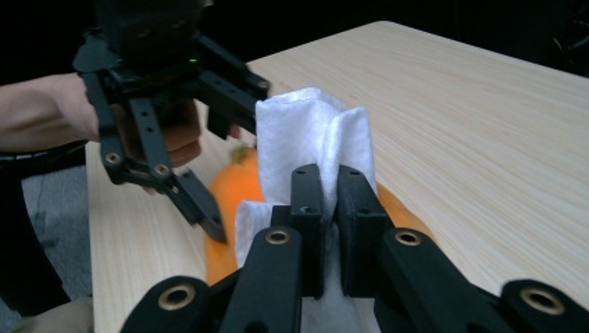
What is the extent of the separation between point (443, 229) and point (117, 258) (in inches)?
10.93

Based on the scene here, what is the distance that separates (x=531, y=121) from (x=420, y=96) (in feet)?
0.411

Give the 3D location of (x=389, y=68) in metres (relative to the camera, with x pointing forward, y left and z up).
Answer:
(0.470, -0.150, 0.155)

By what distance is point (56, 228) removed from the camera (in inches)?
48.46

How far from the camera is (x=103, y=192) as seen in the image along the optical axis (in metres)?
0.326

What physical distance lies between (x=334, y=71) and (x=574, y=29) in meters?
1.505

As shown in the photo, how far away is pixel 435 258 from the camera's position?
0.200 feet

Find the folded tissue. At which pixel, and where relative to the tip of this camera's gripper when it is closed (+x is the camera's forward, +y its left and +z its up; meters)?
(313,142), offset (-0.010, 0.002, 0.017)

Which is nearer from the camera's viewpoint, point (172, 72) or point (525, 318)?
point (525, 318)

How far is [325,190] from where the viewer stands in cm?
9.4

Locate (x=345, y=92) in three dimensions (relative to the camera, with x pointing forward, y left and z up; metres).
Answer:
(0.430, -0.074, 0.107)

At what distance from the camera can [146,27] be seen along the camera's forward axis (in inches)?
5.91

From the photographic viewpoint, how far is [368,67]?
480 millimetres

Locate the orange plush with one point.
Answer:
[232, 201]

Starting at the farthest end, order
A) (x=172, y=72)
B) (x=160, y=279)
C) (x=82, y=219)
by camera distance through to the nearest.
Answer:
1. (x=82, y=219)
2. (x=160, y=279)
3. (x=172, y=72)

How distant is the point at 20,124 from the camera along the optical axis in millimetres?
239

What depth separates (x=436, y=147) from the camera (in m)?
0.320

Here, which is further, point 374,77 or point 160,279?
point 374,77

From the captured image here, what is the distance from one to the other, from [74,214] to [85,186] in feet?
0.563
